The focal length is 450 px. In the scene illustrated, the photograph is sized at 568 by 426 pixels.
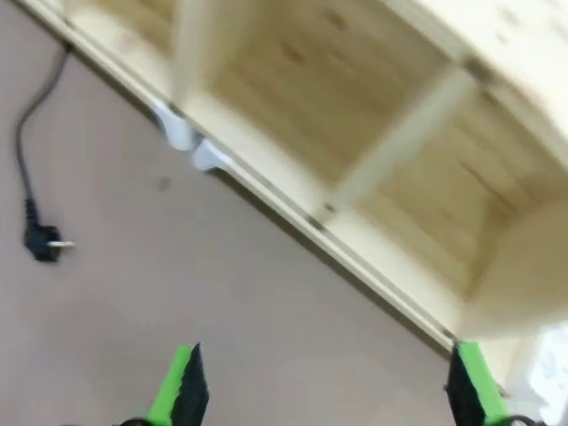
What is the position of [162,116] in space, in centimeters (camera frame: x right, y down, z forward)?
(-13.3, -10.5, 47.4)

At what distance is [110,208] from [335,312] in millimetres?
274

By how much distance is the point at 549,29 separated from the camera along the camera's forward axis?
0.793ft

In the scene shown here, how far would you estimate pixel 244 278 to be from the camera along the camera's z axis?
0.48 metres

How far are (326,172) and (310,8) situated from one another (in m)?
0.19

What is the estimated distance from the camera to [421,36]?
0.42 m

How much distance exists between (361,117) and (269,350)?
0.920 feet

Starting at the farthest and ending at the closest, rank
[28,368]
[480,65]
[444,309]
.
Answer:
1. [444,309]
2. [28,368]
3. [480,65]

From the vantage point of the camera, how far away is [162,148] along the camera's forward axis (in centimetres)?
50.6

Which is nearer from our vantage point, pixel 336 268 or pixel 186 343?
pixel 186 343

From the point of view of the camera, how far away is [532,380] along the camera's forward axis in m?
0.43

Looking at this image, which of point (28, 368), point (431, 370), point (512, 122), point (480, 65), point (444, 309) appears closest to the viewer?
point (480, 65)

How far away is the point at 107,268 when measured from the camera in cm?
44.5

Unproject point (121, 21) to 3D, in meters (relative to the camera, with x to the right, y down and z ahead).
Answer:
(-0.189, -0.220, 0.467)

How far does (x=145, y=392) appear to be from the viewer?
414 mm

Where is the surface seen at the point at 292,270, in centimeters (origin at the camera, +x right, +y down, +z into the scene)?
(0.9, 6.4, 49.9)

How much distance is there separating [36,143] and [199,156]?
19.6 centimetres

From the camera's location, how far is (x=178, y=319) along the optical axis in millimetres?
448

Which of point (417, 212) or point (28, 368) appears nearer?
point (28, 368)

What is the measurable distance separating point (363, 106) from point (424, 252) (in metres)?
0.18

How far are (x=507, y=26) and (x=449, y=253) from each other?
307mm

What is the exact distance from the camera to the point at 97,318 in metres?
0.42

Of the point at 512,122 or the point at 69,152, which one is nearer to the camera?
the point at 512,122
